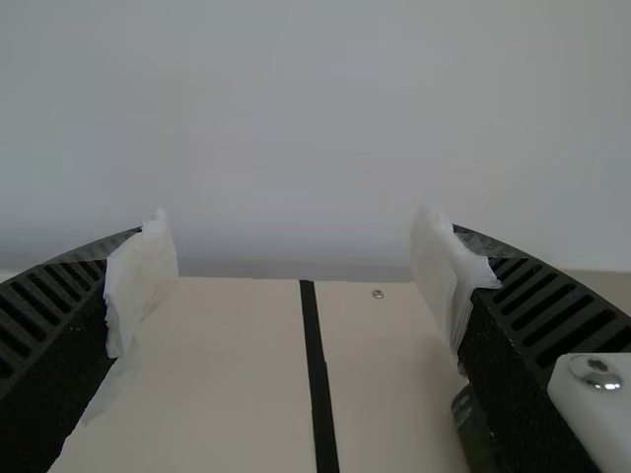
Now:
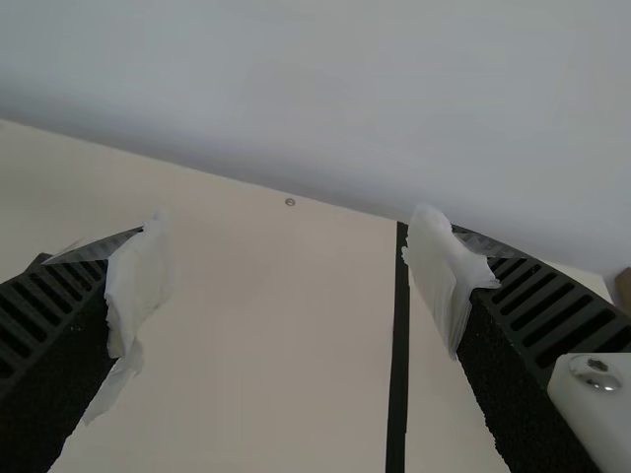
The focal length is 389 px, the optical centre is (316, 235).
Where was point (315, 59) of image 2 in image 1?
[148, 112]
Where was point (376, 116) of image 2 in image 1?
[242, 166]
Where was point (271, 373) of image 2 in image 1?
out of view
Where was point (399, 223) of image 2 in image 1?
[302, 281]
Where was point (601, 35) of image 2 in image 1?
[461, 38]
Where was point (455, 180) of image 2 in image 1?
[354, 219]
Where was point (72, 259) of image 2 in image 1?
on the gripper
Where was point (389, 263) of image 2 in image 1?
[297, 337]
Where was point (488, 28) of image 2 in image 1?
[340, 44]
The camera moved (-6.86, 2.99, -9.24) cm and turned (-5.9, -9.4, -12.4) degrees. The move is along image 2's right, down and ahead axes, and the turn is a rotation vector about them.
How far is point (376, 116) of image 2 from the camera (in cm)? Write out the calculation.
Match in image 1: (242, 166)
Lens distortion: small
With the camera's turn undone = (242, 166) rotated by (5.9, 9.4, 12.4) degrees = (326, 118)
Parallax in x = 326 - 376 = -50 px
Pixels from centre = 326 - 316 = 10 px
Depth = (focal length × move right - pixels from centre × move ahead) / parallax = (389 × (-6.86) - 10 × (-9.24)) / (-50) = (-2668.54 - (-92.4)) / (-50) = -2576.14 / (-50) = 51.5 cm
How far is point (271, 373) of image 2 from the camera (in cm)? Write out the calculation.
Match in image 1: out of view, so can't triangulate
Estimated depth ≈ 39.4 cm
